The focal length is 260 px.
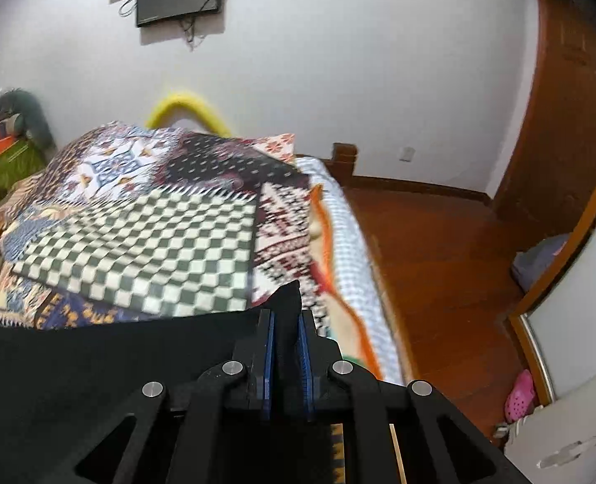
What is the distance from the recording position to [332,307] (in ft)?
0.842

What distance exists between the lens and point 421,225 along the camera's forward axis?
136.4cm

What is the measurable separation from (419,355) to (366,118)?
1144mm

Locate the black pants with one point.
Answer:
(104, 355)

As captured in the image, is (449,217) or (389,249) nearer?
(389,249)

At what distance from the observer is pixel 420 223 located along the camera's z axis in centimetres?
137.8

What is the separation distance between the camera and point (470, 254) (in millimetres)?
1200

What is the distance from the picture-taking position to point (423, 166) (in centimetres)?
143.5

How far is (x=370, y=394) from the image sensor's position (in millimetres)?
63

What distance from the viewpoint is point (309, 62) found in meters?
1.003

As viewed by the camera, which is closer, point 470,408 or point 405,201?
point 470,408

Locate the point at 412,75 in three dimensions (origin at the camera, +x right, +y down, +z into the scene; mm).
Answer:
(618, -889, 1059)

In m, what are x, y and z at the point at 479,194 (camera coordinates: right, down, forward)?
(1.407, -0.387, 1.607)

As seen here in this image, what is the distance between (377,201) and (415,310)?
0.786 meters

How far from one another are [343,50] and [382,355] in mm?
1267

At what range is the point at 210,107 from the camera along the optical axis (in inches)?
42.80

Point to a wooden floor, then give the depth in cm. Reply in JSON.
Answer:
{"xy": [448, 263], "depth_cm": 113.9}

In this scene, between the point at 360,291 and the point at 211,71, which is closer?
the point at 360,291

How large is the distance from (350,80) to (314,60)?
20.4 centimetres
